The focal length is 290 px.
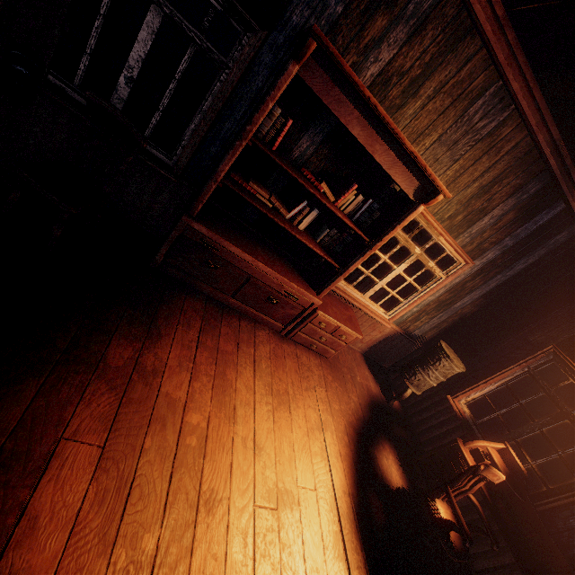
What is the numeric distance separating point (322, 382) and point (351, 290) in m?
1.46

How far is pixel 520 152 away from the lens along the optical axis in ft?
11.3

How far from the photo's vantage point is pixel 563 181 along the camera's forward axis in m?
3.63

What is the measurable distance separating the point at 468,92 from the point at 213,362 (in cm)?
386

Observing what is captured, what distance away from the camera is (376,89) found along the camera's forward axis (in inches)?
115

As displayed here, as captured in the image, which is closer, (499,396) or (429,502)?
(429,502)

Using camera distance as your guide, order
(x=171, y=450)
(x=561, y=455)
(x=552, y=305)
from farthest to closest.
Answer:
(x=552, y=305) > (x=561, y=455) > (x=171, y=450)

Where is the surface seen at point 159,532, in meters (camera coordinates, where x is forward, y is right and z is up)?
(1.80, -0.80, -1.54)

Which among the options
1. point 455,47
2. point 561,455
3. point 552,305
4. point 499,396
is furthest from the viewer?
point 499,396

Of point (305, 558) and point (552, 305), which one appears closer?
point (305, 558)

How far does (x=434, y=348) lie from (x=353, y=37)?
426 centimetres

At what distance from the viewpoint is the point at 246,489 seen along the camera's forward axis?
235cm

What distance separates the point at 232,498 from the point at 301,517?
2.38 feet

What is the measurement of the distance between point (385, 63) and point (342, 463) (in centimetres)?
421

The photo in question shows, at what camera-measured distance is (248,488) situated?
236 cm

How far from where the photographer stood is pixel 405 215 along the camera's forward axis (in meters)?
3.22

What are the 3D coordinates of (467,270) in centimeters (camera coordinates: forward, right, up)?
(454, 284, 26)

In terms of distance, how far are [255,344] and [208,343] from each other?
0.69 meters

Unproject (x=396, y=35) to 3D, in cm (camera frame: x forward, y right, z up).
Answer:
(266, 101, 233)

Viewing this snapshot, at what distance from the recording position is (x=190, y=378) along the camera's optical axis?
266cm

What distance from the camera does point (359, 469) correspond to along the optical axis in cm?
341

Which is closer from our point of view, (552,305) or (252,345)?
(252,345)

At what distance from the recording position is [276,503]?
2.44 metres
